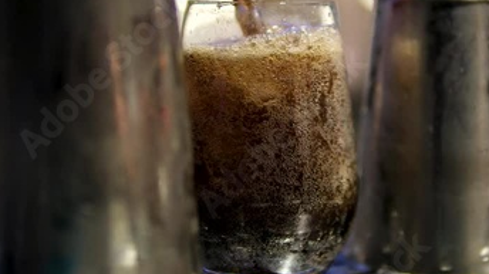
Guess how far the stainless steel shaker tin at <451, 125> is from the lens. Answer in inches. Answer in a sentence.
The z-distance from the camera to the stainless steel shaker tin at <451, 125> is 30.4 in.
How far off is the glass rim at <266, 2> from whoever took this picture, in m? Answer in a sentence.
The camera sees the glass rim at <266, 2> at a depth of 0.712 m.
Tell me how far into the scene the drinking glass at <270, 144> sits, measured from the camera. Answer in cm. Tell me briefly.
The depth of the drinking glass at <270, 144> is 70.1 cm.
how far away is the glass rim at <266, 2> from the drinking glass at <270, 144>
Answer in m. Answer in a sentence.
The glass rim at <266, 2> lies at a distance from the drinking glass at <270, 144> of about 0.063 m.
